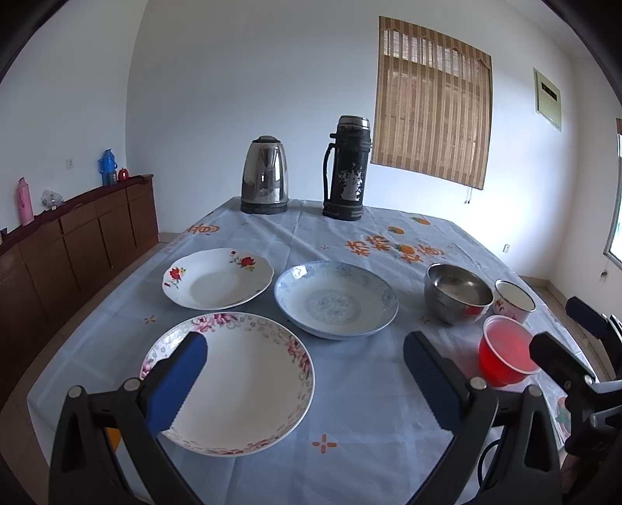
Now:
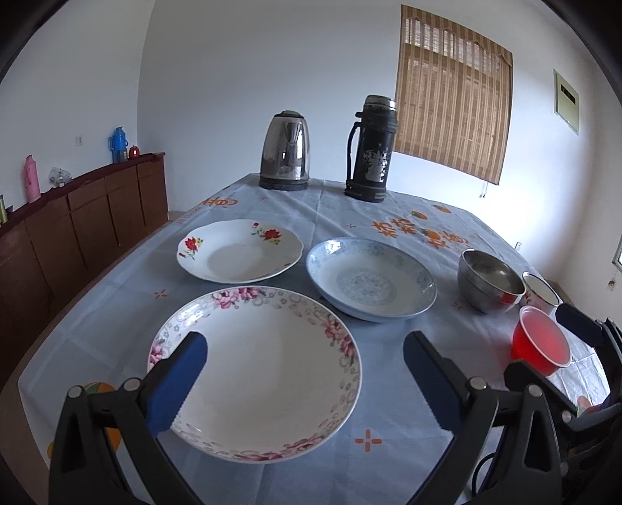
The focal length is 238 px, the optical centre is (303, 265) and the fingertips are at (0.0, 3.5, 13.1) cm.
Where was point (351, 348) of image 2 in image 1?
[307, 364]
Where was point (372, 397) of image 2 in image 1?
[329, 406]
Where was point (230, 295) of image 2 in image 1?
[207, 321]
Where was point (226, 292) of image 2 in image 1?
[203, 318]
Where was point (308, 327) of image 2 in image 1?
[273, 346]
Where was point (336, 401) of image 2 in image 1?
[293, 409]
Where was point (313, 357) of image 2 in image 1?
[277, 372]
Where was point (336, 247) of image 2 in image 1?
[304, 271]
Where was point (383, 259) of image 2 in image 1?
[351, 280]
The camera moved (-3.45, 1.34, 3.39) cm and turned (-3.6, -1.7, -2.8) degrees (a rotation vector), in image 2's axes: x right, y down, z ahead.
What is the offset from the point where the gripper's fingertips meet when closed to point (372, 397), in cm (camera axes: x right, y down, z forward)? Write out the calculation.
Match in image 1: (329, 406)
Lens distortion: too large to triangulate
Estimated depth ≈ 17.8 cm
Right of the camera ≈ 6.0 cm
Down from the camera ≈ 11.5 cm
From the fingertips = (right, down, depth) - fingertips = (6.0, 11.5, 17.8) - (0.0, 3.5, 13.1) = (6.0, 8.0, 4.7) cm
Would the fingertips close on that exact spot? no
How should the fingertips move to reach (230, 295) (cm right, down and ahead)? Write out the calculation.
Match in image 1: (207, 321)
Lens distortion: too large to triangulate
Estimated depth ≈ 23.5 cm
Right of the camera ≈ -7.5 cm
Down from the camera ≈ 3.1 cm
From the fingertips = (right, down, depth) - fingertips = (-7.5, 3.1, 23.5) - (0.0, 3.5, 13.1) = (-7.5, -0.4, 10.4) cm
Would the fingertips close on that exact spot? no
